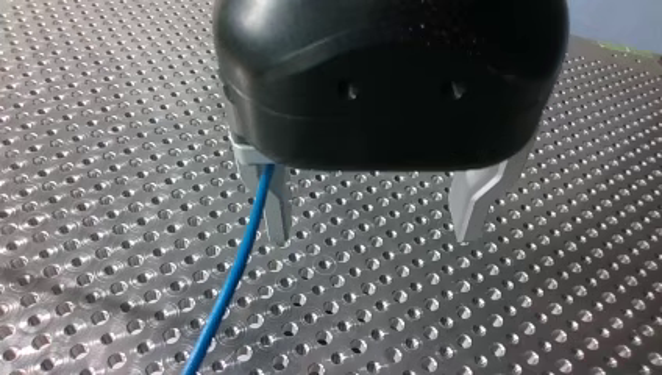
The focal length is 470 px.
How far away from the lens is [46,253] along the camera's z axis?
28.2 cm

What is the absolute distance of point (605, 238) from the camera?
0.360 m

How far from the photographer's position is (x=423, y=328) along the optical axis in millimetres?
283

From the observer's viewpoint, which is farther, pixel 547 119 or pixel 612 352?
pixel 547 119

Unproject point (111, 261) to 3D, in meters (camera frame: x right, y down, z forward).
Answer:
(-0.132, 0.038, 0.282)

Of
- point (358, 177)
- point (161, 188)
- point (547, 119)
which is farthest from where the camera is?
point (547, 119)

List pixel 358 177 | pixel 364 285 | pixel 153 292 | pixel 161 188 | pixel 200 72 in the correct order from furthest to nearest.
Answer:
1. pixel 200 72
2. pixel 358 177
3. pixel 161 188
4. pixel 364 285
5. pixel 153 292

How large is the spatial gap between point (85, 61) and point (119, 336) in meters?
0.282

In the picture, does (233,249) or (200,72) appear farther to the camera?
(200,72)

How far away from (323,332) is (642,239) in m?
0.263

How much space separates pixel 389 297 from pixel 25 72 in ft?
1.161

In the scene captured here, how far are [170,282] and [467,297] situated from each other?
18.2 cm

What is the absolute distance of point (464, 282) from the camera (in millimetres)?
311

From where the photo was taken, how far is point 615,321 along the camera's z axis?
30.9cm

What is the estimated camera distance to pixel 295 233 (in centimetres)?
31.9

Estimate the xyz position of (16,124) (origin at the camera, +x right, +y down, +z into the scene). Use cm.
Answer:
(-23.6, -5.5, 35.3)

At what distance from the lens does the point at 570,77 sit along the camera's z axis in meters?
0.544

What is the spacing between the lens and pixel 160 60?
0.443m

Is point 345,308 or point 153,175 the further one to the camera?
point 153,175

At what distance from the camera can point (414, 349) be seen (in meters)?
0.271

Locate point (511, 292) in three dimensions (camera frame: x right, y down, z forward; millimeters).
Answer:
(115, 62, 310)

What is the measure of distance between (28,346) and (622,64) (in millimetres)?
665

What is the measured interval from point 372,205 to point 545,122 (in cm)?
23.0
